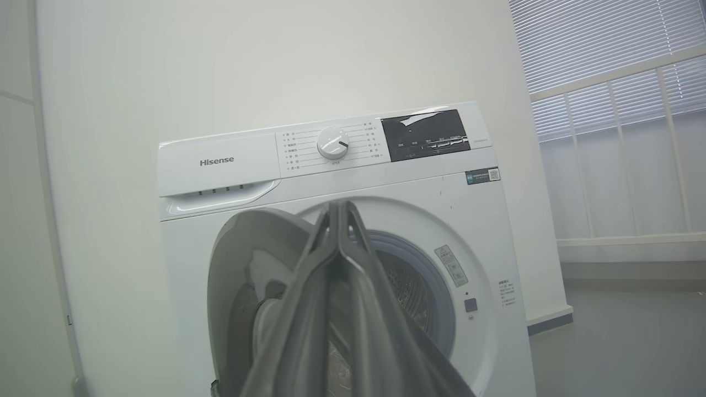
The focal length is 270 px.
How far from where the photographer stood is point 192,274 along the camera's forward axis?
0.43 m

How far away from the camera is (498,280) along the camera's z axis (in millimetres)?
484

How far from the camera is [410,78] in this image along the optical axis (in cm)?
109.7

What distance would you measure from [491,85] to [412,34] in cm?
39.9

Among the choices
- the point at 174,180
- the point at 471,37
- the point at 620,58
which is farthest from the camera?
the point at 620,58

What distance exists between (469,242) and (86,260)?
1262 mm

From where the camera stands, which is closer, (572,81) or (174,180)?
(174,180)

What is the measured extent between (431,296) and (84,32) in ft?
4.87

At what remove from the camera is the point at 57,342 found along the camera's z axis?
85.8 cm

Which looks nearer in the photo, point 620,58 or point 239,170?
point 239,170

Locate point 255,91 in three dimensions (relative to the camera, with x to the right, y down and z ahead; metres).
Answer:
(-0.361, -0.376, 1.022)

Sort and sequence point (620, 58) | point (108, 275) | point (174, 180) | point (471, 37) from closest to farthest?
point (174, 180), point (108, 275), point (471, 37), point (620, 58)

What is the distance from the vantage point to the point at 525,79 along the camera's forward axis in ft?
3.79

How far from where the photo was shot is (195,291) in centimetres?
42.7

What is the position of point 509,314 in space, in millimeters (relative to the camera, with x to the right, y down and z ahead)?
(291, 226, 483)

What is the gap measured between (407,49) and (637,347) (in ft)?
4.62

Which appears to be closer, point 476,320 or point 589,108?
point 476,320

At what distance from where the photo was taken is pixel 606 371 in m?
0.83

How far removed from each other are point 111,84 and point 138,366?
3.416 feet

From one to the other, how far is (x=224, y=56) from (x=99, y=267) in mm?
900

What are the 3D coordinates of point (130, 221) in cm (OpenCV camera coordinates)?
(-79.5, 11.4, 95.7)

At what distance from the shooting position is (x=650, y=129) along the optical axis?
1330 mm

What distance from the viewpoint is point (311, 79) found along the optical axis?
104.8cm
